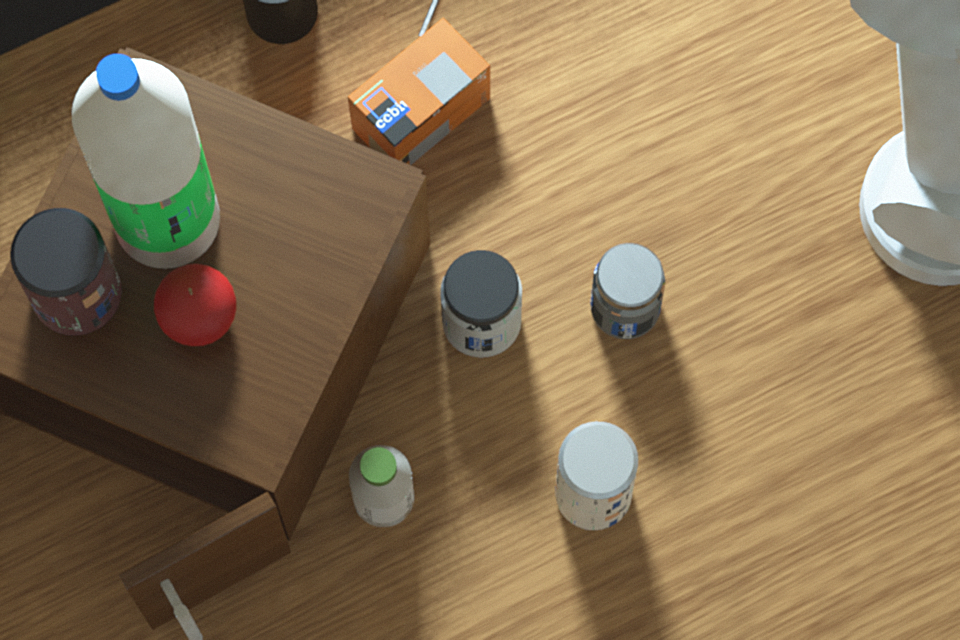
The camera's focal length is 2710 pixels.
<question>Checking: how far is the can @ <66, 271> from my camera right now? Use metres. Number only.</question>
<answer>2.12</answer>
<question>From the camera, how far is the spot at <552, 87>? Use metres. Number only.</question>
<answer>2.47</answer>
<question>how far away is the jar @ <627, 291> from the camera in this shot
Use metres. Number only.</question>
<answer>2.31</answer>
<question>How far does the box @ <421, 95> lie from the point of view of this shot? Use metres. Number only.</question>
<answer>2.38</answer>
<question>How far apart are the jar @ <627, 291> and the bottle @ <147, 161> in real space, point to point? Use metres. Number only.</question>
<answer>0.49</answer>
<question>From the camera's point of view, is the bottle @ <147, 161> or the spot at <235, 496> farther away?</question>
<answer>spot at <235, 496></answer>
